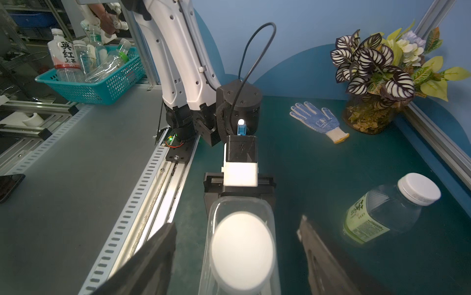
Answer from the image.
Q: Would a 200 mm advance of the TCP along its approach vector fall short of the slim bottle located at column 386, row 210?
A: no
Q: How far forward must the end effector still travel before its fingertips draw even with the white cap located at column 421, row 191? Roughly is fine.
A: 118 mm
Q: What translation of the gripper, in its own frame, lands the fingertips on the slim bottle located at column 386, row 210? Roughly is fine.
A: right: 241 mm / down: 132 mm / forward: 133 mm
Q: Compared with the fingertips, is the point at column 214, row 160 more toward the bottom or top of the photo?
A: top
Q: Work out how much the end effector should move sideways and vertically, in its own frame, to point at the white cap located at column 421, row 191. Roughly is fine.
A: right: 256 mm / down: 79 mm
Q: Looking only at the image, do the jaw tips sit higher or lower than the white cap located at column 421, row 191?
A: lower
